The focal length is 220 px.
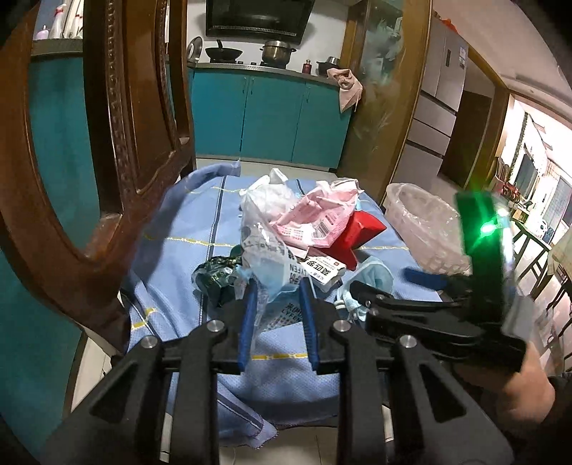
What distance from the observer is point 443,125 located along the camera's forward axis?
1416 millimetres

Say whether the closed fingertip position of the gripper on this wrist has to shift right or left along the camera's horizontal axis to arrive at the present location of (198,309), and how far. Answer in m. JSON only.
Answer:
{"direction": "left", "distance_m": 0.080}

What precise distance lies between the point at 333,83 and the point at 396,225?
150.5cm

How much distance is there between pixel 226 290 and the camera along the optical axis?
0.610 ft

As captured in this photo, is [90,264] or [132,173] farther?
[132,173]

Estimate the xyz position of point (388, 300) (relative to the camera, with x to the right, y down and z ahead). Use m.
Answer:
(0.080, 0.050, 0.139)

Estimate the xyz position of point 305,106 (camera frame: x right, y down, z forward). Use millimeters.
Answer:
(219, -954, 1484)

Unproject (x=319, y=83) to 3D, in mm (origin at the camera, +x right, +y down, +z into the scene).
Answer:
(319, -1117, 1369)

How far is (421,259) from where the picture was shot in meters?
0.332

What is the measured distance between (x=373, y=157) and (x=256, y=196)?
4.160 ft

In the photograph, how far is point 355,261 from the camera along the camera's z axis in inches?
10.80

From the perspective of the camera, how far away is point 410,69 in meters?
0.816

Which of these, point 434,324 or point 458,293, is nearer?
point 434,324

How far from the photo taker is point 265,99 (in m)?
1.431

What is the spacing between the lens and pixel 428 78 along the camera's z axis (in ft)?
3.818

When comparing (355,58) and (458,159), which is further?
(458,159)

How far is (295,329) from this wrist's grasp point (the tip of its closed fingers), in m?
0.103

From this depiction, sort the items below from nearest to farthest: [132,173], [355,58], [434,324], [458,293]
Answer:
[434,324] → [458,293] → [132,173] → [355,58]

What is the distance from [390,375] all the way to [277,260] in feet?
0.263

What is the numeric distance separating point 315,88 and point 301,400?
1768 mm

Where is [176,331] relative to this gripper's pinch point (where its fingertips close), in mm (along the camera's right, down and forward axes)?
(-94, 59, 45)

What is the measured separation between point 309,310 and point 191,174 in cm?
38.6

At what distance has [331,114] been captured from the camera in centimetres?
153.5

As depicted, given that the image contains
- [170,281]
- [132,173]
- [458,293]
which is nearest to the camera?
[458,293]

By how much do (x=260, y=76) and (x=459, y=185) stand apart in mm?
3892

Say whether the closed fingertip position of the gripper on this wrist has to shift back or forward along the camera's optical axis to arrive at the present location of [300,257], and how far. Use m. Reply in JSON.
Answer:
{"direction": "forward", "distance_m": 0.123}

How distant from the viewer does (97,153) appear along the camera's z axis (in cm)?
13.6
